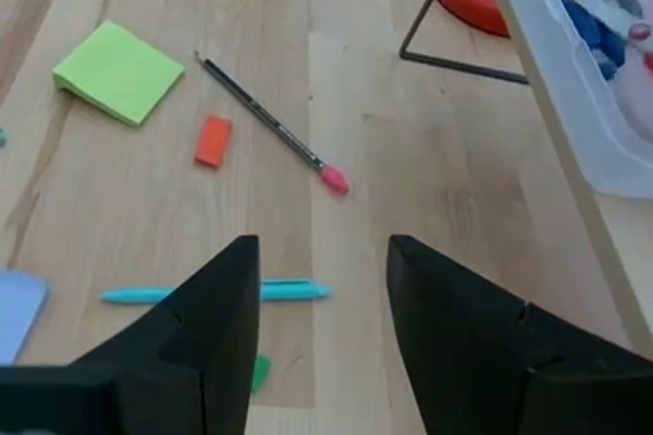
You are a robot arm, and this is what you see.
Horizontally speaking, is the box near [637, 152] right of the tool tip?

Yes

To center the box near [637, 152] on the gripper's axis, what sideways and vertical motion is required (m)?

Right by 0.152 m and down by 0.023 m

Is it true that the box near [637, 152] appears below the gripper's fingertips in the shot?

No

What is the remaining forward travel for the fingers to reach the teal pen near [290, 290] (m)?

Approx. 0.201 m

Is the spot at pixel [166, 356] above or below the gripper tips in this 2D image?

Below

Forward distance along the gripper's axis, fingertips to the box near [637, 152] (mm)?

Approx. 127 mm

